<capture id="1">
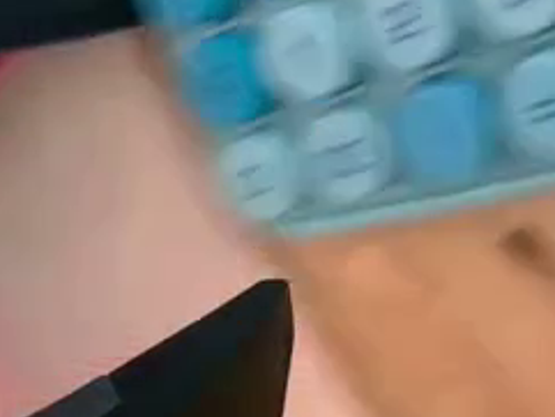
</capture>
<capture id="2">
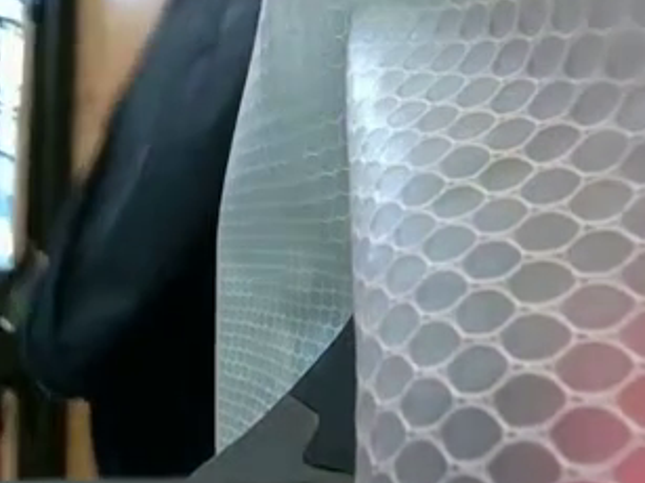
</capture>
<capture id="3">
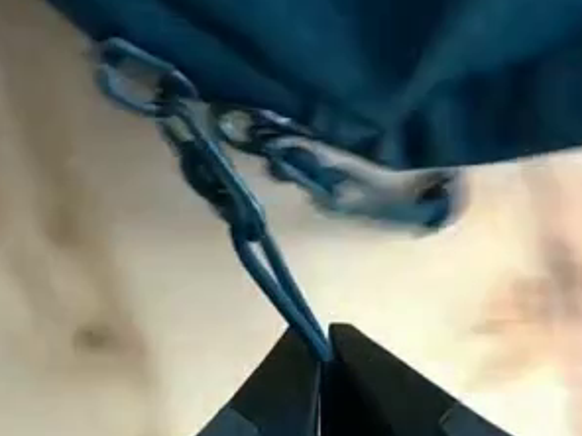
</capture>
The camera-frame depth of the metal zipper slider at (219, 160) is 0.113 metres.
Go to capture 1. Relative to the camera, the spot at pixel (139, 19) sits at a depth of 0.185 metres.
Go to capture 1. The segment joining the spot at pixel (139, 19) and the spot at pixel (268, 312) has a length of 0.110 metres.
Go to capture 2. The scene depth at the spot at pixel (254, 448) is 0.065 metres.
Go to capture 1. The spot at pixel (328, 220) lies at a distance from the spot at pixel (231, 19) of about 0.048 metres.
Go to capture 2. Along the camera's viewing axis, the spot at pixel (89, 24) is 0.591 metres out.
